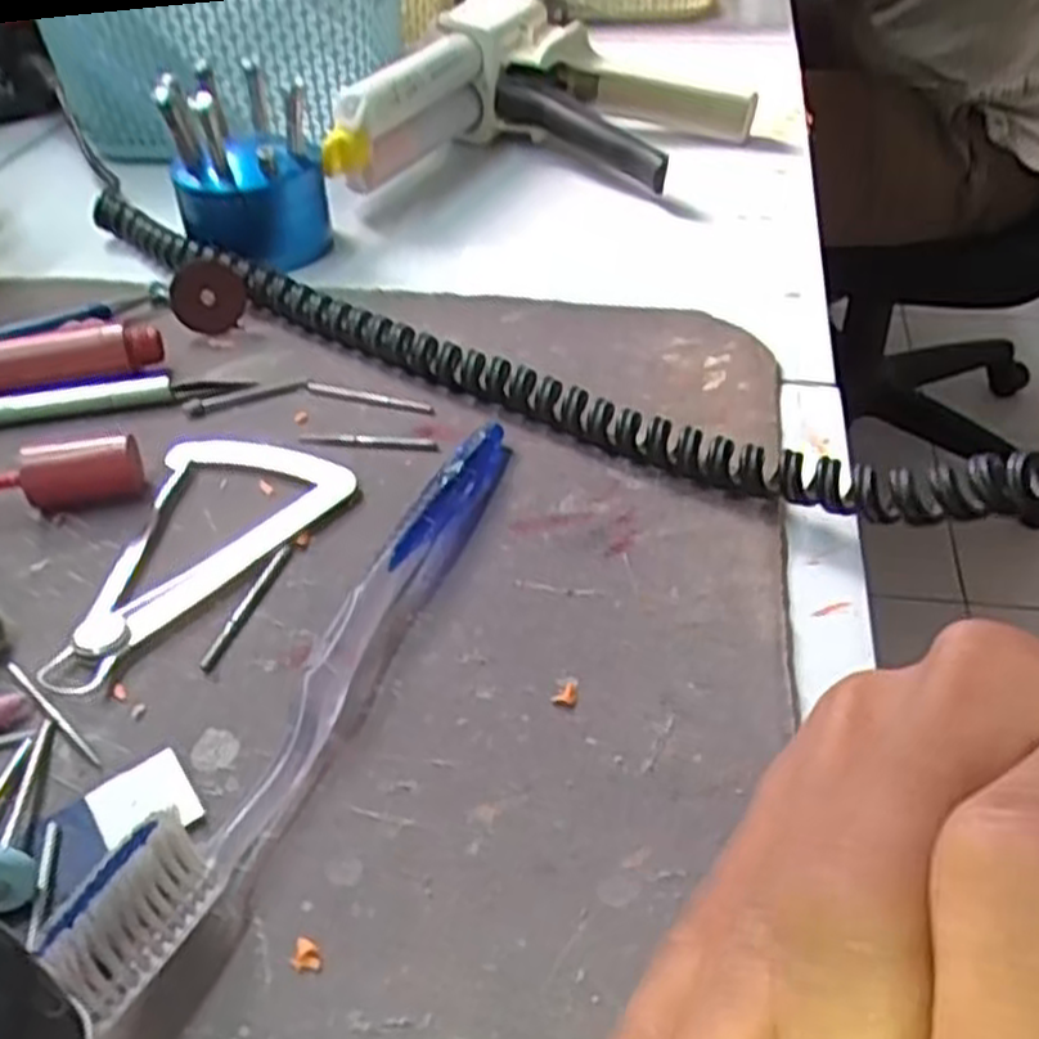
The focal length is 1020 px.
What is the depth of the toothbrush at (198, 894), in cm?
23.2
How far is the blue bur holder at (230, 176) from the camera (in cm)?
40.8
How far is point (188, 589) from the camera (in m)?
0.27
